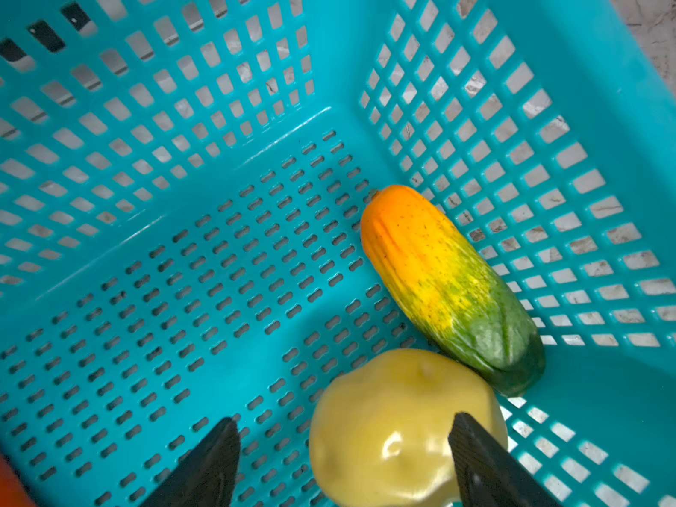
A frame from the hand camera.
Is the corn too wide to fit in the gripper, which opens to 3 inches? Answer yes or no.
No.
vertically in the picture, does the yellow potato go down or up to reach the corn?
Up.
Does the corn need moving right or left to be centred horizontally in the frame?
Left.
